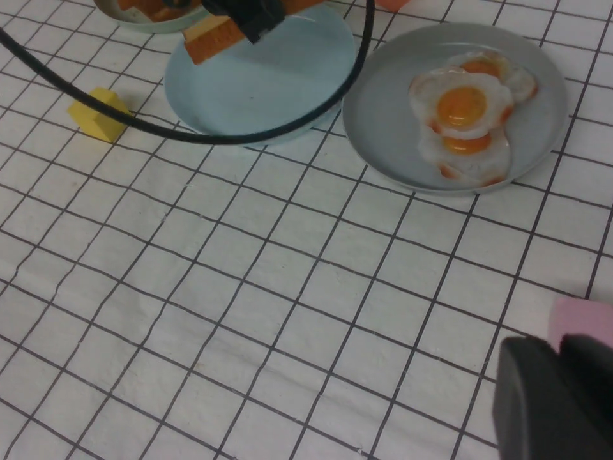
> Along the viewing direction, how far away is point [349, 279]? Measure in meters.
Close to 0.448 m.
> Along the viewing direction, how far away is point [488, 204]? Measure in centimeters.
45.9 cm or so.
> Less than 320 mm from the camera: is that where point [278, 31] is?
no
